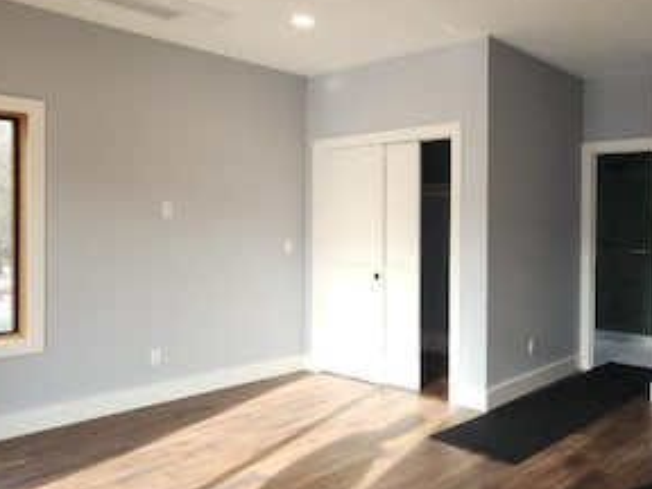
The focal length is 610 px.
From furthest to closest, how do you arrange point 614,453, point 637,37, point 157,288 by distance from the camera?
point 157,288 → point 637,37 → point 614,453

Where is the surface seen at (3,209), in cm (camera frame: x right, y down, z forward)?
(-198, -23, 433)

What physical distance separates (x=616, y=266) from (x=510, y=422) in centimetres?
251

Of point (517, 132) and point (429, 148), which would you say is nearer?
point (517, 132)

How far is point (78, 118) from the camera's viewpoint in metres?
4.43

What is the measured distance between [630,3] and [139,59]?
11.1 ft

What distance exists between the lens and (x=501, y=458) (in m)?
3.37

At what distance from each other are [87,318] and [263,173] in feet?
5.78

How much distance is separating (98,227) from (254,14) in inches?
71.0

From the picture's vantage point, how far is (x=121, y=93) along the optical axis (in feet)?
15.0

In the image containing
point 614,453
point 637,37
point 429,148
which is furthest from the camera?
point 429,148

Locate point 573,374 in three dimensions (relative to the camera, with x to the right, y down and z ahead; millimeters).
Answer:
(2183, 1143, 5020)

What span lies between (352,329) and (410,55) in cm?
233

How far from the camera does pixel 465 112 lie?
4314mm

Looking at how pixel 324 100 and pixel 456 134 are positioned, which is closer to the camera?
pixel 456 134

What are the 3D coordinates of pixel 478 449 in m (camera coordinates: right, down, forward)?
(0.92, 1.22, 3.52)

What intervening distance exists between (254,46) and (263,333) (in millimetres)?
2358

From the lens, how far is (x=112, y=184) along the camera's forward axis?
4.58 m

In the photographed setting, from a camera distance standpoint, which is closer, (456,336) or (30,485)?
(30,485)

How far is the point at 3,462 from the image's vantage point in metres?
3.80

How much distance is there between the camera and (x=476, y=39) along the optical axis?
4.21 meters

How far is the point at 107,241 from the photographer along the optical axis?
4583 millimetres

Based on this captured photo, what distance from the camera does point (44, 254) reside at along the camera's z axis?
4.32 meters
